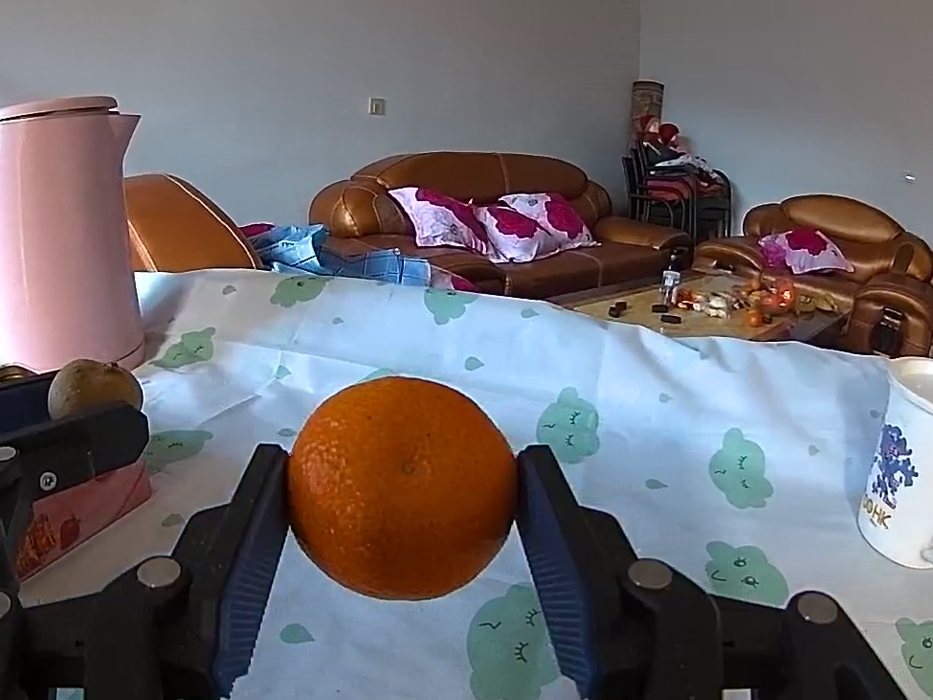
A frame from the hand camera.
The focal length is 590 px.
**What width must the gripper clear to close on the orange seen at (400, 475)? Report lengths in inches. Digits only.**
1.7

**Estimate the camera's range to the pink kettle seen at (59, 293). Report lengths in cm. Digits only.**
40.2

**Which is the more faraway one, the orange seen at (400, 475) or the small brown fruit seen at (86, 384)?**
small brown fruit

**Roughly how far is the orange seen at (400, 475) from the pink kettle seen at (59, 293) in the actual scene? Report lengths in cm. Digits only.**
40.1

